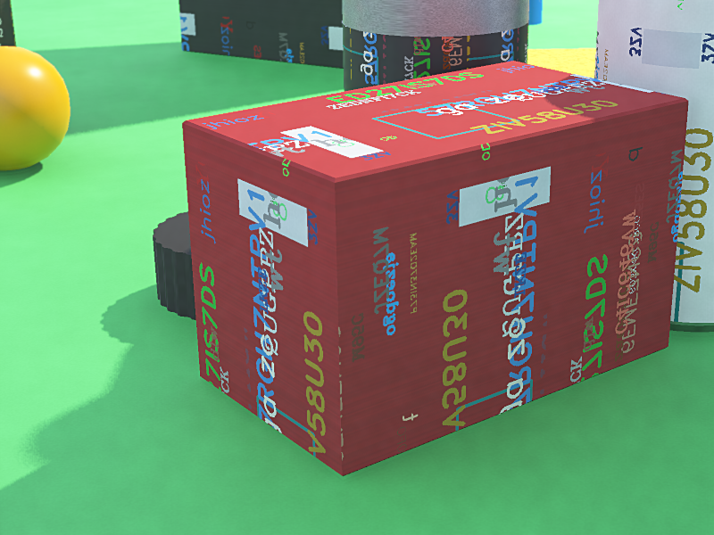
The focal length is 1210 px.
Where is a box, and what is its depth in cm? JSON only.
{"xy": [430, 250], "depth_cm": 30.2}
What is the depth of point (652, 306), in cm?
36.4
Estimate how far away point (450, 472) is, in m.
0.309
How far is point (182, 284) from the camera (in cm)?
40.1
